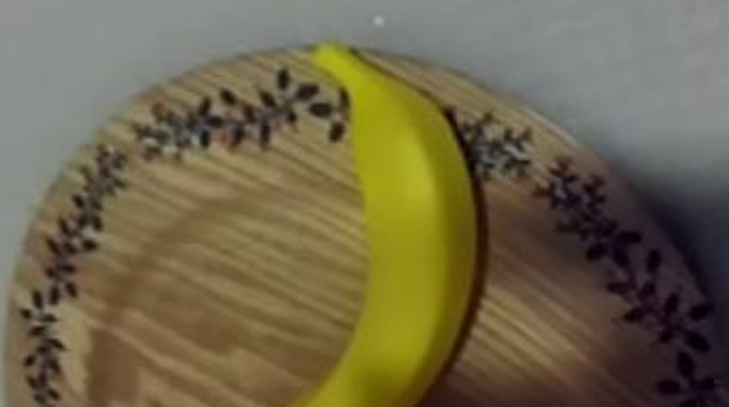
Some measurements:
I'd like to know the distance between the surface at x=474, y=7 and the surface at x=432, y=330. Approximately 11.1cm.
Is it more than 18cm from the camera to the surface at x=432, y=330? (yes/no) yes
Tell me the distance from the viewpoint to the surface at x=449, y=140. Roughly 26.5cm.
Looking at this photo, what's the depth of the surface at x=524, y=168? Around 26.7cm.
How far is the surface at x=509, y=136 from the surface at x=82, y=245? I'd say 18.4cm.
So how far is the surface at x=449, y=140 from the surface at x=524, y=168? ~2.6cm
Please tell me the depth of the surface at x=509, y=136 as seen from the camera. Its depth is about 26.8cm.
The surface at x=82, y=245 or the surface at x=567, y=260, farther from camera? Looks like the surface at x=82, y=245.
